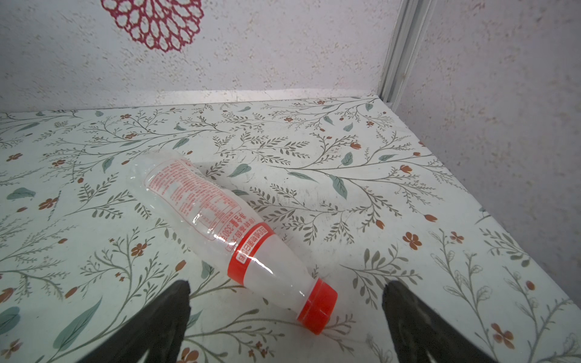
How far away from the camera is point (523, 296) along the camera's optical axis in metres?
0.167

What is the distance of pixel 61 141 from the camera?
320 mm

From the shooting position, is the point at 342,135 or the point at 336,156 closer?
the point at 336,156

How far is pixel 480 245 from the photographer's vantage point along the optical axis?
0.647ft

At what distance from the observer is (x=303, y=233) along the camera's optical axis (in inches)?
8.17

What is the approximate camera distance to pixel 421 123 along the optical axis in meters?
0.386

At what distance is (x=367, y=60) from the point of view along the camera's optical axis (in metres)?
0.442

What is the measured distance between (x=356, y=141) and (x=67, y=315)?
14.14 inches

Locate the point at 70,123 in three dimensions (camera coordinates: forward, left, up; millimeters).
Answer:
(360, 386, 90)

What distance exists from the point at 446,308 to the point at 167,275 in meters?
0.234

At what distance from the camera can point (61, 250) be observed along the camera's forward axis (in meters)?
0.195

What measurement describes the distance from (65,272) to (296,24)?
0.468 m

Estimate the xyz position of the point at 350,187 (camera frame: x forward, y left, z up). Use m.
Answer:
(0.254, -0.078, -0.011)

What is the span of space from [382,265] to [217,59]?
0.448 metres

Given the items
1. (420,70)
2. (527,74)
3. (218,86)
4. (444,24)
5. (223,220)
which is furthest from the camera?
(218,86)

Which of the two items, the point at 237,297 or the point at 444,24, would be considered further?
the point at 444,24

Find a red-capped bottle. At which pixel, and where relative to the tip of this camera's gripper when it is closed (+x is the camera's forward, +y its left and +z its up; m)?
(245, 239), offset (0.056, 0.032, 0.008)

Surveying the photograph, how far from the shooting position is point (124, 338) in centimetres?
6.1
